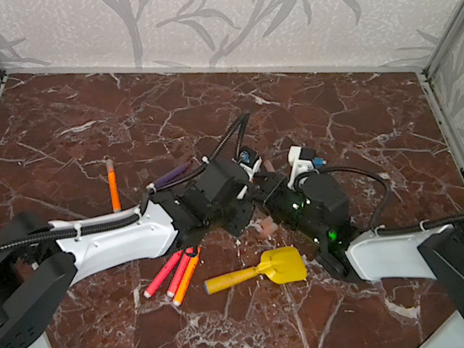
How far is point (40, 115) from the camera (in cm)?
114.8
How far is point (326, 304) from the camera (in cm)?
85.2
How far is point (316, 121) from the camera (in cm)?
113.7
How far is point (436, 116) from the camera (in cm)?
116.7
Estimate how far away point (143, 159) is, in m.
1.059
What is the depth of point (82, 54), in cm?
124.1
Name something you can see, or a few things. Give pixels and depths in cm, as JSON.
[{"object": "yellow toy shovel", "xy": [283, 265], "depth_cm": 89.0}]
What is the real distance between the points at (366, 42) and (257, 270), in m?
0.693
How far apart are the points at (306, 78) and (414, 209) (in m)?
0.423
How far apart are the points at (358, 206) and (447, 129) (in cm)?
37.4
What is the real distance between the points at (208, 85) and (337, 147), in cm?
36.1
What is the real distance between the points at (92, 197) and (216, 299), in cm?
34.1
